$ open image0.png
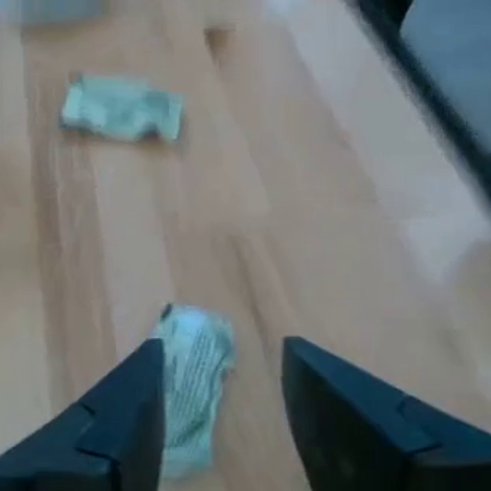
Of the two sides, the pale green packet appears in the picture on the left.
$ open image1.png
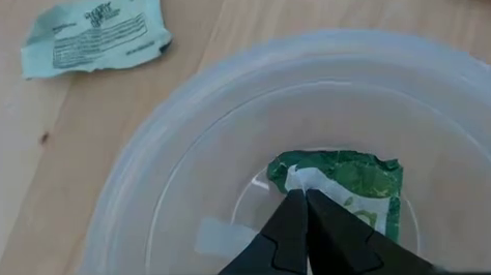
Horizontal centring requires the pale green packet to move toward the right.
